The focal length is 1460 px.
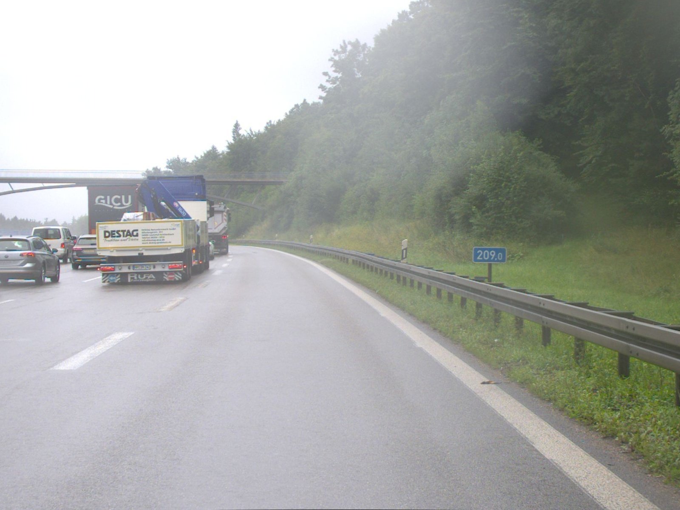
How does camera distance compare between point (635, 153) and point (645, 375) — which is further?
point (635, 153)

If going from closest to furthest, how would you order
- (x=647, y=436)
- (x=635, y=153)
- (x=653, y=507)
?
(x=653, y=507)
(x=647, y=436)
(x=635, y=153)

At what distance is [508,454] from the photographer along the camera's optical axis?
9.82 meters

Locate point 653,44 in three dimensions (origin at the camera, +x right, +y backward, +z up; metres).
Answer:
(12.87, -59.92, 8.58)

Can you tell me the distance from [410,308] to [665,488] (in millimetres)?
19242

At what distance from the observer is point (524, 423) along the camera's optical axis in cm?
1139

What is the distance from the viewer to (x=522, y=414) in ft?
39.5

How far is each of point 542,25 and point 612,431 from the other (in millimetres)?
64613

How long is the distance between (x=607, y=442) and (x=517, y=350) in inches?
268

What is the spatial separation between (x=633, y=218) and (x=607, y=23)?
8.19 metres

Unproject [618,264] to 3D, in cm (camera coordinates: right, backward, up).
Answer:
(899, -4711, -32)

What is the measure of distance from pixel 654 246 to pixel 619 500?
45130mm

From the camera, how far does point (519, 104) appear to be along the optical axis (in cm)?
7089

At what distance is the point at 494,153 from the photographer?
60878 mm

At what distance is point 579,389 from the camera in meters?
12.4

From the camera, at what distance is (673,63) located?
180 feet

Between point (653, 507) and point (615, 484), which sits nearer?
point (653, 507)

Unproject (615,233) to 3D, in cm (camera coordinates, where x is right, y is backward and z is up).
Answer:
(1098, -5819, 87)

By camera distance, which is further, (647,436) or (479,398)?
(479,398)

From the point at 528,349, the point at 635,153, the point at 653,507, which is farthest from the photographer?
the point at 635,153

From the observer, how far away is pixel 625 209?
64124 mm

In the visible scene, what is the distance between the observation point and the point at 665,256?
49.7 meters

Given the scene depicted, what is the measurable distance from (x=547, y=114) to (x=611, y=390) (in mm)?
66644
